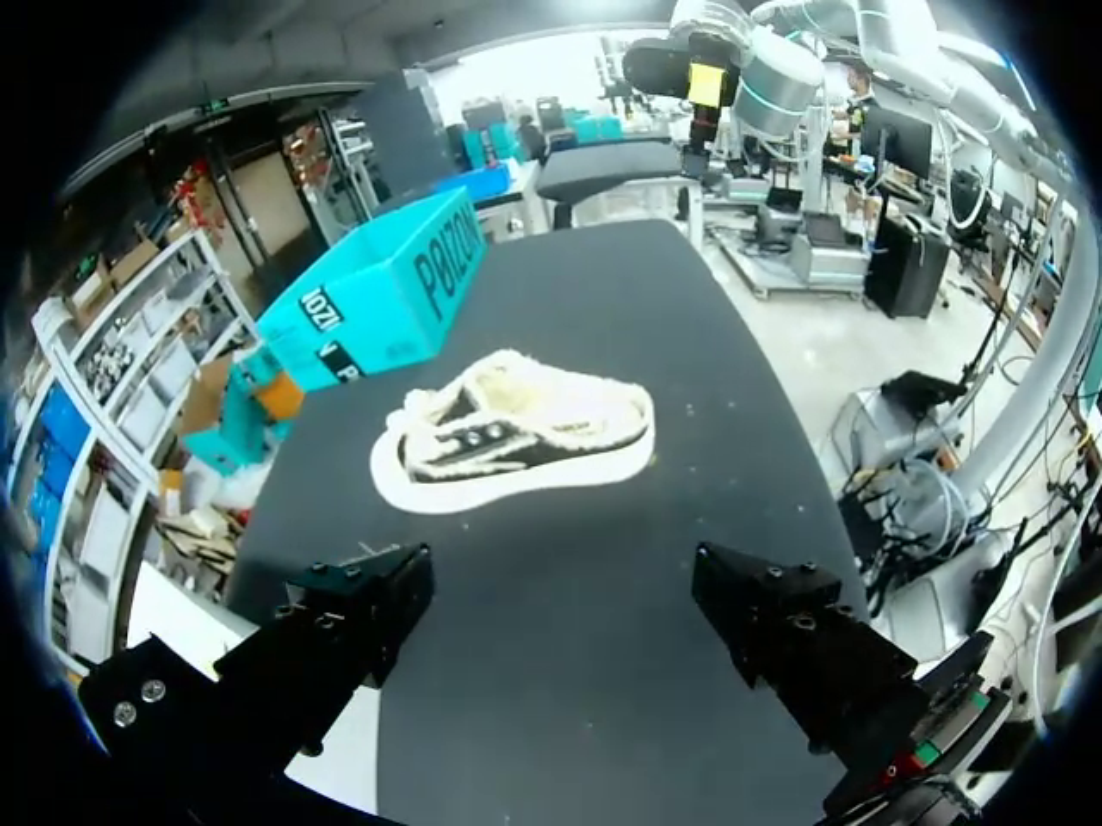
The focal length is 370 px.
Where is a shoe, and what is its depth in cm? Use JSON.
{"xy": [519, 425], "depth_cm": 24.5}
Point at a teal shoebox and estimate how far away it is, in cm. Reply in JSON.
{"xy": [376, 302], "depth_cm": 39.6}
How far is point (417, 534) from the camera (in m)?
0.304
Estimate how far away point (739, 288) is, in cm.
169.8
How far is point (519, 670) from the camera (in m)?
0.214
